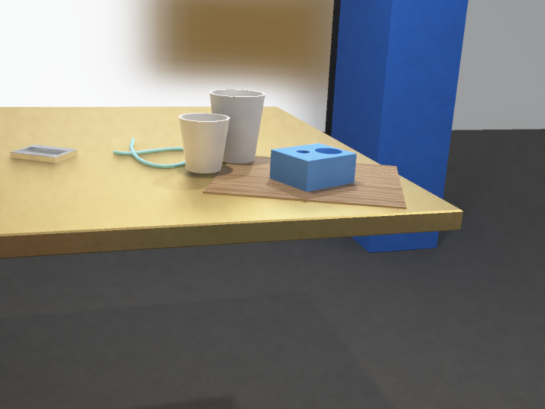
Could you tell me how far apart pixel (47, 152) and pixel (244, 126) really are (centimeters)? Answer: 31.2
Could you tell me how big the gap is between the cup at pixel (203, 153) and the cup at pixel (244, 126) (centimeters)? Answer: 0.8
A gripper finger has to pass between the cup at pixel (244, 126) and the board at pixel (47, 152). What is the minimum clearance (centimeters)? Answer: 21.7
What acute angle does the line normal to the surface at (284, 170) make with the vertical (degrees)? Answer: 90
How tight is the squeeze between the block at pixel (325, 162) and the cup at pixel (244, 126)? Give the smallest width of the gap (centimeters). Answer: 8.5
